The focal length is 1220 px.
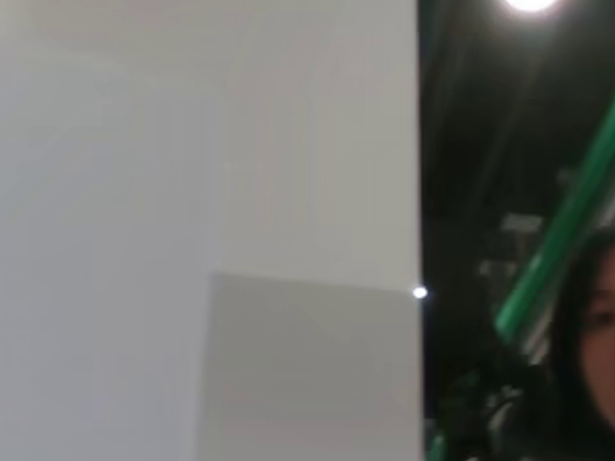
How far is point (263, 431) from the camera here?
213.3 centimetres

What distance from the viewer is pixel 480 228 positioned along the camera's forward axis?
6.986 meters

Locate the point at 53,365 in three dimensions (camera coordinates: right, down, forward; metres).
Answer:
(-0.179, 0.095, 0.877)

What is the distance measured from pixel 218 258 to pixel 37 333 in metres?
1.444

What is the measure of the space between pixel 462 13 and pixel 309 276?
3382 millimetres

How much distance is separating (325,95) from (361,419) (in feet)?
2.472

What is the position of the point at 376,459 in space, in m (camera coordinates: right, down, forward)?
(0.118, 0.396, 2.126)

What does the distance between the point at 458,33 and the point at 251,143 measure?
3279 millimetres

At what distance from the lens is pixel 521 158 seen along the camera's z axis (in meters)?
6.340

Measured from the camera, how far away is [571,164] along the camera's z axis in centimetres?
628.8

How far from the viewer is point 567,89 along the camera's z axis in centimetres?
579.4

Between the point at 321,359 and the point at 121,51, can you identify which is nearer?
the point at 321,359

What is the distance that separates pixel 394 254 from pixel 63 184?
1.464 m

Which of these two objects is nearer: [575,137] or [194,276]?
[194,276]

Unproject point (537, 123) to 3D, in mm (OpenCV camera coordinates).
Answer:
(1142, -532, 6066)

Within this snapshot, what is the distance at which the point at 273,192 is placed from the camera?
7.972 ft

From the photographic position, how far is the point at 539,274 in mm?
6150

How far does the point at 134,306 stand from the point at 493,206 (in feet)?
19.540

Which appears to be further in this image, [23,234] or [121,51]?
[121,51]

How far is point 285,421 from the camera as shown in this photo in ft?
7.044

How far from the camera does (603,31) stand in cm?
539.8

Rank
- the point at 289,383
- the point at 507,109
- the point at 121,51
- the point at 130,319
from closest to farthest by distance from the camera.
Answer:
the point at 130,319 → the point at 289,383 → the point at 121,51 → the point at 507,109

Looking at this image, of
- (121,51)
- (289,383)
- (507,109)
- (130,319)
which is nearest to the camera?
(130,319)
